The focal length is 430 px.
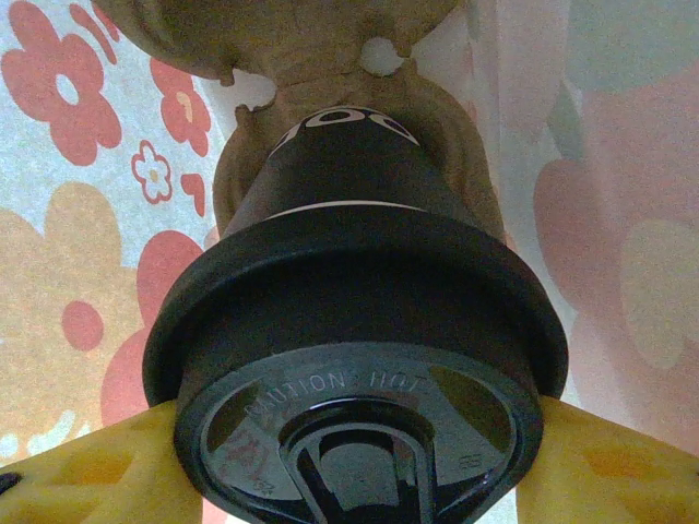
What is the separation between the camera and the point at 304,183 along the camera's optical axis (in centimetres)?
9.8

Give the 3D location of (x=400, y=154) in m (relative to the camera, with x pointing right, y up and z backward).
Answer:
(0.013, 0.029, -0.115)

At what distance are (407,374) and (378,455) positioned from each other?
1.9 centimetres

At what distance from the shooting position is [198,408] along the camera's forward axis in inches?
2.73

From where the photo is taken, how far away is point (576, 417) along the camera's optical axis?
80 mm

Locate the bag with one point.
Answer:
[66,218]

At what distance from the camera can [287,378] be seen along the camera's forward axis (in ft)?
0.222

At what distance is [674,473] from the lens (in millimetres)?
63

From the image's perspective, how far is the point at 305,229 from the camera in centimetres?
7.0

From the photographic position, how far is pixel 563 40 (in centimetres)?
16.7

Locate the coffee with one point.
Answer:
(350,274)

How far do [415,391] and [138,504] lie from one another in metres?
0.048

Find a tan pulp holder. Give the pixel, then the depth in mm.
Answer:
(318,56), 151 mm

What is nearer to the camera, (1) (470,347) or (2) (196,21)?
(1) (470,347)

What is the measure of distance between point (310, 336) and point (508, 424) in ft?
0.130

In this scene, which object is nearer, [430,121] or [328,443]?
[328,443]

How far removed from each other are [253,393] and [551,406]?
5.8cm

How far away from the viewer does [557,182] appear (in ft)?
0.683

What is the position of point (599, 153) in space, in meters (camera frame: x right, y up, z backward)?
(0.116, 0.051, -0.198)

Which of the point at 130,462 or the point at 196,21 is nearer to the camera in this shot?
the point at 130,462
